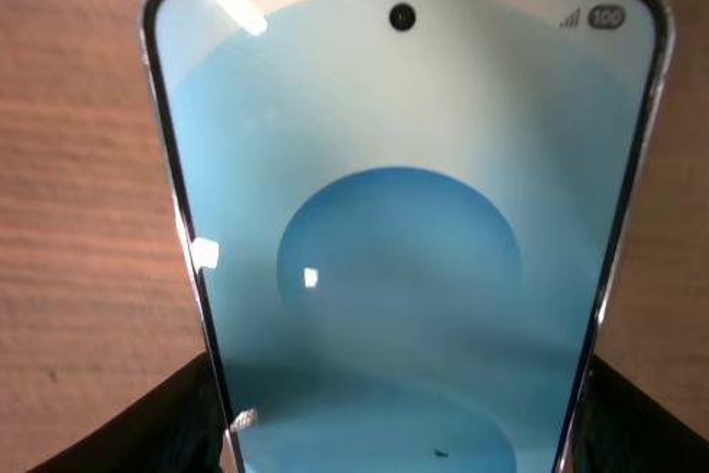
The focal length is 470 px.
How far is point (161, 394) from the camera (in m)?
0.074
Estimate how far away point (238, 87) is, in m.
0.064
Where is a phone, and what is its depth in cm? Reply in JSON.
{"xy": [407, 110], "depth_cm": 6.5}
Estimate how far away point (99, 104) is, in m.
0.075
